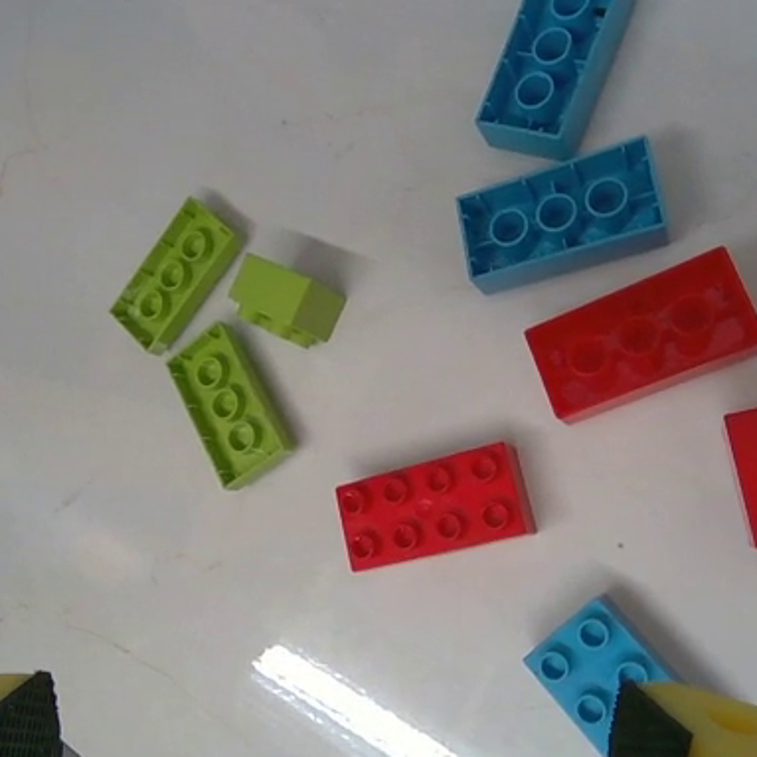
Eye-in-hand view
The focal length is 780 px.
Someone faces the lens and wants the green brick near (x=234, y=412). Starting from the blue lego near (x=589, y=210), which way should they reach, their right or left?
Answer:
Right.
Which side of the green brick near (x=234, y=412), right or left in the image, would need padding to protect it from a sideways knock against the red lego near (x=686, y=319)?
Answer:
Right.
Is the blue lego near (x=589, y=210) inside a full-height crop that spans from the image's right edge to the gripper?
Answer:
Yes.
